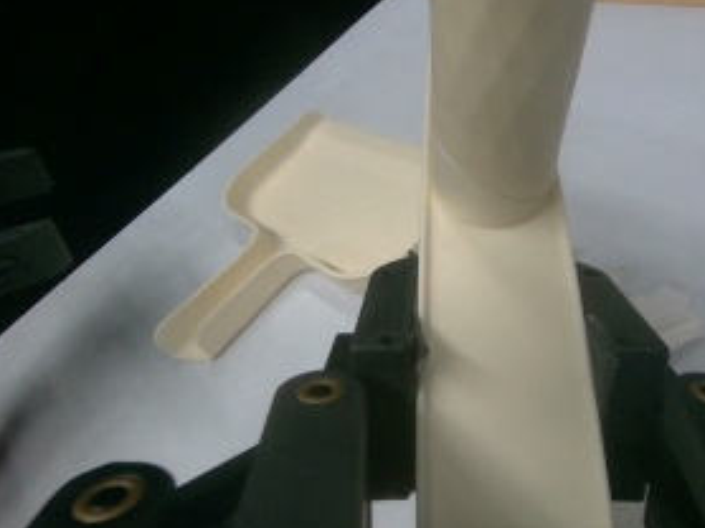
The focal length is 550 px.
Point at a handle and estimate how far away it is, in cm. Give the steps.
Location: (209, 321)
Edges: (172, 354), (286, 249)
Span in pixels = sqrt((286 - 172)^2 + (354 - 249)^2) = 155 px
Actual span ≈ 8.5 cm
Distance = focal length * actual span / span in pixels = 550 * 8.5 / 155 = 30.2 cm
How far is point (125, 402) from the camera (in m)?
0.31
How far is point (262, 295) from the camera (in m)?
0.30
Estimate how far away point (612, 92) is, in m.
0.31
